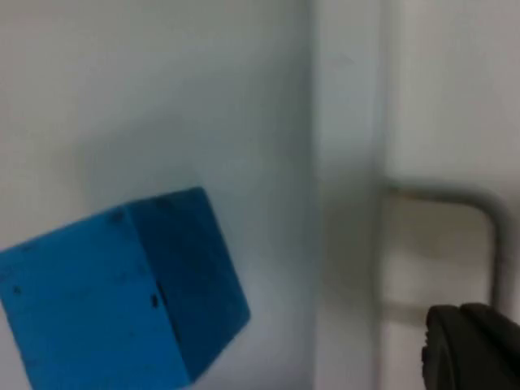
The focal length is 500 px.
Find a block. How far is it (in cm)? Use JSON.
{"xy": [114, 300], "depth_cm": 13.3}
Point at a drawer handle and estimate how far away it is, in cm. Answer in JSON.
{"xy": [499, 236], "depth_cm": 14.4}
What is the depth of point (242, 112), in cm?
17.3
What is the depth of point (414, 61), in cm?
14.9
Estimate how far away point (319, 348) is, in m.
0.17
